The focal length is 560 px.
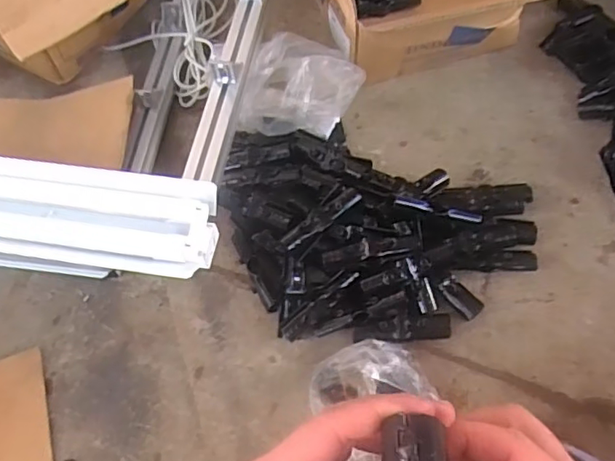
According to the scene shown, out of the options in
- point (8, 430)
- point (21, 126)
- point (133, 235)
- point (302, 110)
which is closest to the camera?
point (133, 235)

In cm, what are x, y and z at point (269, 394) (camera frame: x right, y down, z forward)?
(-5.1, 22.1, 75.9)

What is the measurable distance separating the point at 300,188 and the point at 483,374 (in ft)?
1.25

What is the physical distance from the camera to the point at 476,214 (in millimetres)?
823

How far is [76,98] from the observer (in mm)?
968

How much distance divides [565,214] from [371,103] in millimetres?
374

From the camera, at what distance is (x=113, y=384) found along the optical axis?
767mm

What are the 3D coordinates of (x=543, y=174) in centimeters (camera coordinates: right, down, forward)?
(38.0, -9.1, 91.3)

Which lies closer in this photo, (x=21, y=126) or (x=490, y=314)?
(x=490, y=314)

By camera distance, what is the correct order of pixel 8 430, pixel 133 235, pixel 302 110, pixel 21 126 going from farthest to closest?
pixel 21 126 > pixel 302 110 > pixel 8 430 > pixel 133 235

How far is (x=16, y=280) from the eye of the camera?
0.85 metres

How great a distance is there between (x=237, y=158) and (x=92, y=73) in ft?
1.33

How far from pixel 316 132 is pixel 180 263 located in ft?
1.28

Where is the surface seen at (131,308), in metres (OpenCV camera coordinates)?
(-0.258, 0.114, 0.822)

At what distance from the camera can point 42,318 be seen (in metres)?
0.82

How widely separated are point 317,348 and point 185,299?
0.676 feet

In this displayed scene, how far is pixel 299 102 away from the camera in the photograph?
34.53 inches

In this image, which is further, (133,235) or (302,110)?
(302,110)

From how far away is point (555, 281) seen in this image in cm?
81.2

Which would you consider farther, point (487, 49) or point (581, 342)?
point (487, 49)

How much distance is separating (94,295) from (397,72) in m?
0.65

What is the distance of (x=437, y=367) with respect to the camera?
0.75 m

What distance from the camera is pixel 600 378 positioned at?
0.73 m
